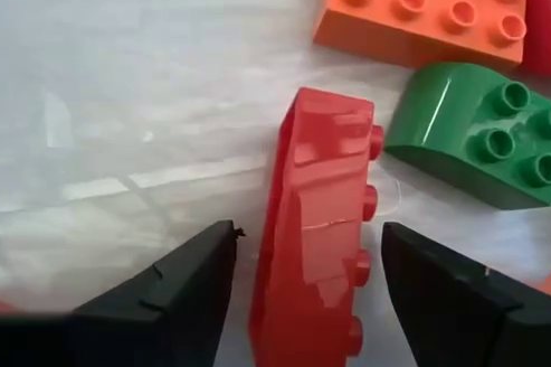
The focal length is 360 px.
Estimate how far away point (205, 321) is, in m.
0.07
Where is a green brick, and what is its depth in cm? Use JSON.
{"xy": [477, 131], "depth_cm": 10.3}
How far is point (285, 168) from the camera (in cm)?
8.5
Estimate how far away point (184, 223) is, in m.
0.10
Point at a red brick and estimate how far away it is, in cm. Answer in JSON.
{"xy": [313, 226], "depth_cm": 8.1}
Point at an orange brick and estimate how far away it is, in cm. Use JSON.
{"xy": [427, 19], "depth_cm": 10.6}
